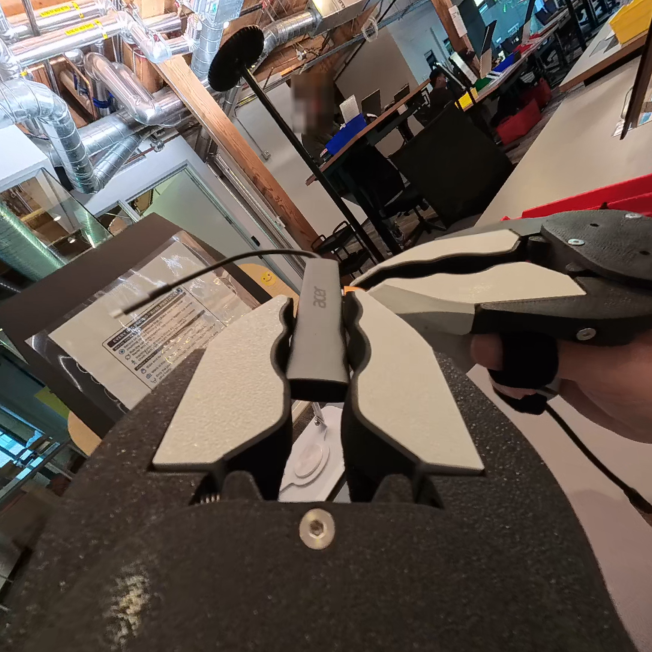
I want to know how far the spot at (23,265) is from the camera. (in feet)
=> 12.8 feet
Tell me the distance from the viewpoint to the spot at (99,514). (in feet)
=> 0.2 feet
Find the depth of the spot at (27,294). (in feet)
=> 1.5 feet
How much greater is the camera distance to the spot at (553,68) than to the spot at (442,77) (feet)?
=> 6.5 feet
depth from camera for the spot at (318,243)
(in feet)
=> 10.1 feet
